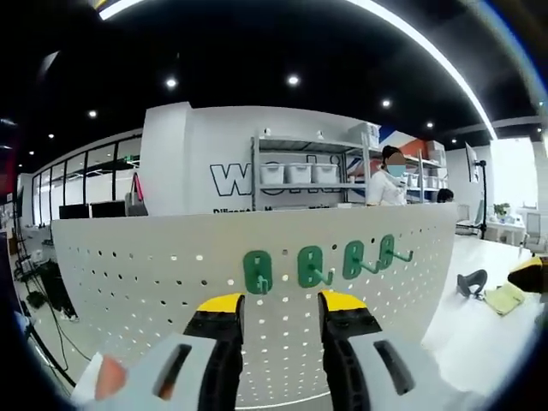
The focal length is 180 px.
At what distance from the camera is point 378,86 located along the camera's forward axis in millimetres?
2075

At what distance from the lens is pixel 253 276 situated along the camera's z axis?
15.9 centimetres

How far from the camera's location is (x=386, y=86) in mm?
2023

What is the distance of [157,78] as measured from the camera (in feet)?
5.561

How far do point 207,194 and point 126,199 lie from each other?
3.964 ft

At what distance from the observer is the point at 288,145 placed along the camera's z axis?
229.5 cm

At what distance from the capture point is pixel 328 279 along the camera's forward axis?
0.131m

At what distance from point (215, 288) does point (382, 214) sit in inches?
7.64

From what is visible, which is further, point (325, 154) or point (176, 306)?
point (325, 154)

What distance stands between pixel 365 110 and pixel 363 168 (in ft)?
3.991

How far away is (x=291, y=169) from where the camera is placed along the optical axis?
81.40 inches

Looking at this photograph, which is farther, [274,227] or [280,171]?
[280,171]

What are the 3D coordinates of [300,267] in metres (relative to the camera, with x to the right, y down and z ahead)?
(0.022, 0.055, 0.167)

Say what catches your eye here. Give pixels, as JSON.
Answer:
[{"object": "white table", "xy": [479, 330]}]

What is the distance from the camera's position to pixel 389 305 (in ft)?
0.671

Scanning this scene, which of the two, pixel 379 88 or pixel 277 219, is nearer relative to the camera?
pixel 277 219

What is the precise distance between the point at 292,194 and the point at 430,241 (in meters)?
2.476

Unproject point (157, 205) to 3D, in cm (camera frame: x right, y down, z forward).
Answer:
(-159.5, -6.6, 200.5)
